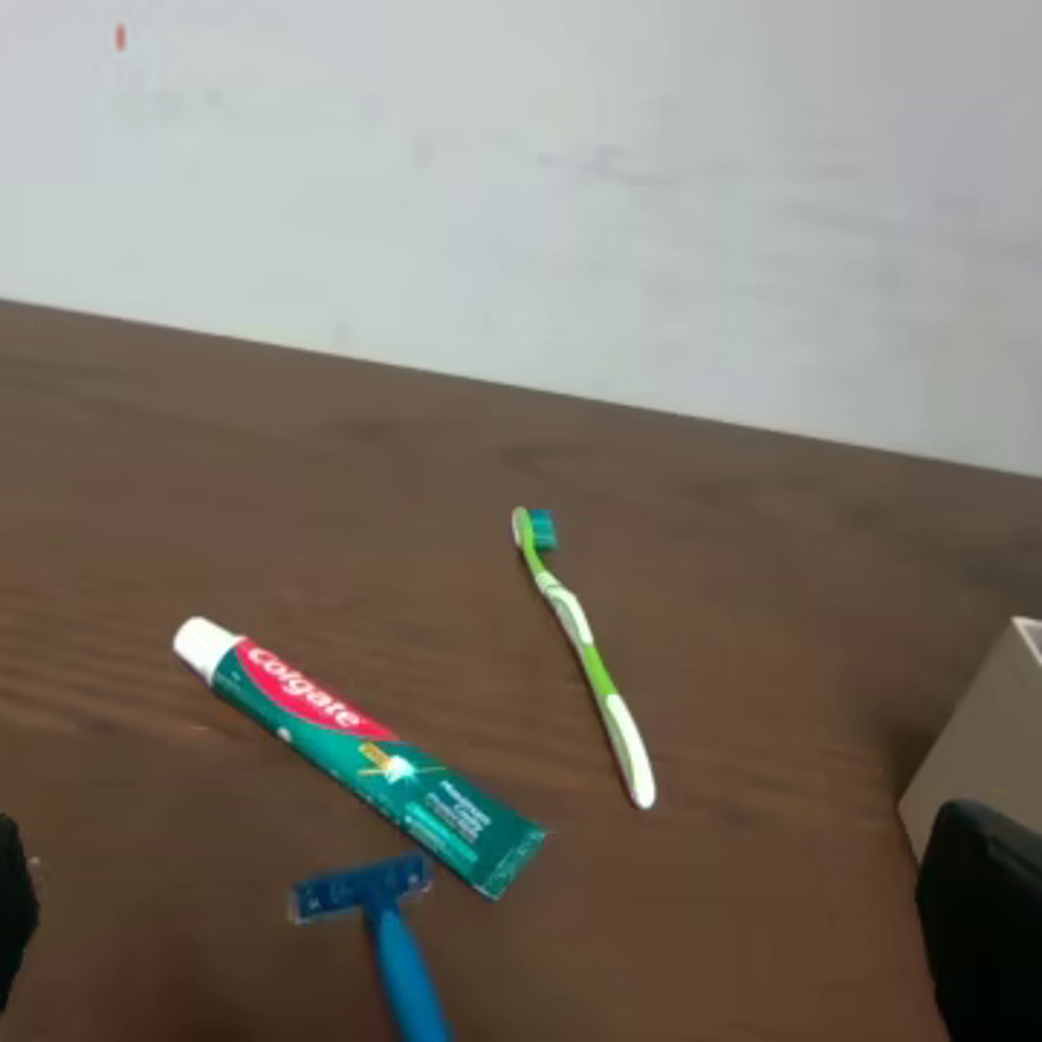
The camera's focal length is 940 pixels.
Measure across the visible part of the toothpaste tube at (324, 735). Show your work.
Physical size ≈ 14.5 cm
Endpoints: (177, 638), (522, 867)
Size in pixels = √((522 − 177)² + (867 − 638)²) = 414 px
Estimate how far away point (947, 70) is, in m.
0.51
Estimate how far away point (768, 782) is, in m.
0.35
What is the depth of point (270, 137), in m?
0.54
